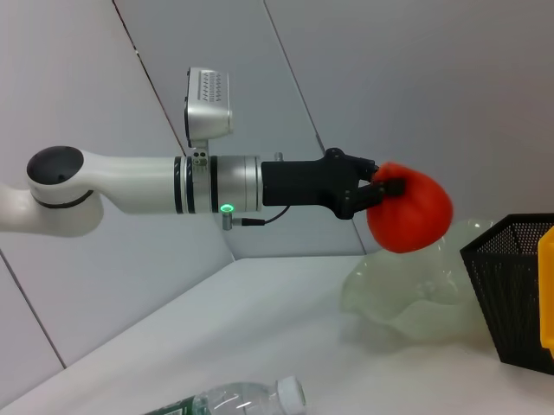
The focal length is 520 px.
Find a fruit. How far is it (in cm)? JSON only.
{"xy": [409, 208], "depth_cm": 47.9}
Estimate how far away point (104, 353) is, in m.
0.914
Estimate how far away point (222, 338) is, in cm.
76.0
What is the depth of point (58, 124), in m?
0.961
